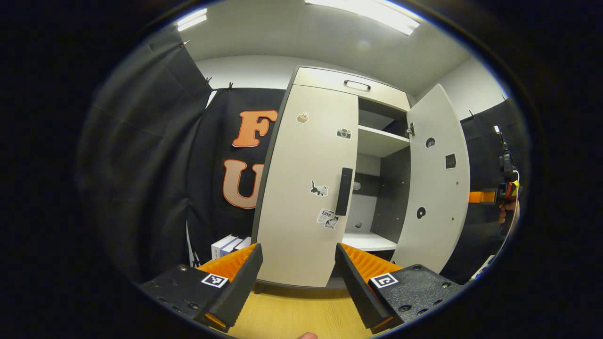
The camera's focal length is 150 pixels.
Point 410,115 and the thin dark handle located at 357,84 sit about 25.6 centimetres from each other.
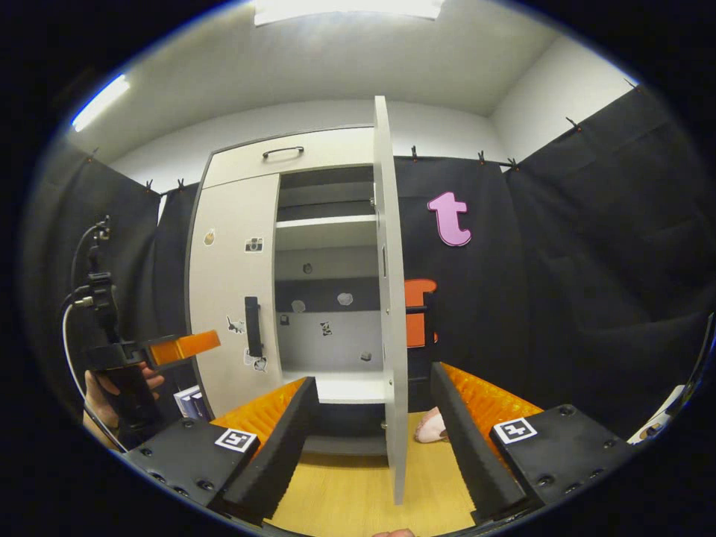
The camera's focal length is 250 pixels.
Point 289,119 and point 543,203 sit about 188.0 centimetres from each other.
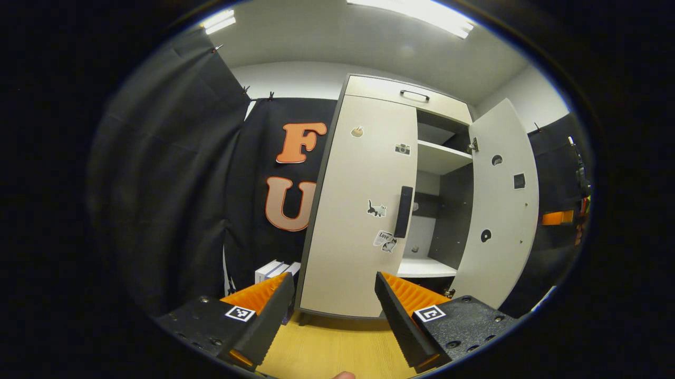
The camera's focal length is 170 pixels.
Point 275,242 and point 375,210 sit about 76.1 centimetres from each other.
